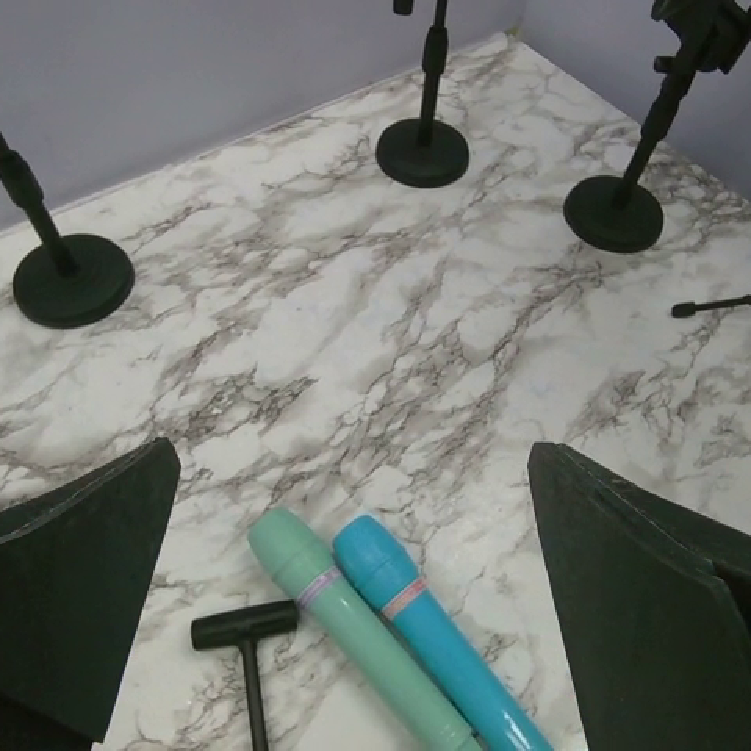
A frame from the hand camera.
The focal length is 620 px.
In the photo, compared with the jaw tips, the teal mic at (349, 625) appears lower.
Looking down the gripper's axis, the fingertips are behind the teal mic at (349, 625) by 5.9 centimeters.
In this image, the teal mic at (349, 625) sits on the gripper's left.
